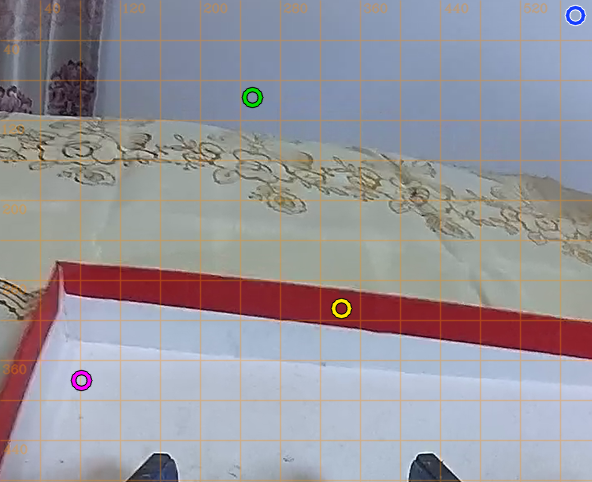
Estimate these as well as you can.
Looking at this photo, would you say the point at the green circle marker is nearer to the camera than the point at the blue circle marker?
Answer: nope
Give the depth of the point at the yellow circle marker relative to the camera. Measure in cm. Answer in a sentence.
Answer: In this image, the depth of the point at the yellow circle marker is roughly 24.6 centimeters.
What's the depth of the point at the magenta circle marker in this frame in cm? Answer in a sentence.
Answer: The estimated depth of the point at the magenta circle marker from the camera is 21.5 centimeters.
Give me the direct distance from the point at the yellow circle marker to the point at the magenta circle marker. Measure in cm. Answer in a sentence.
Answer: The point at the yellow circle marker and the point at the magenta circle marker sit about 10.6 centimeters from each other.
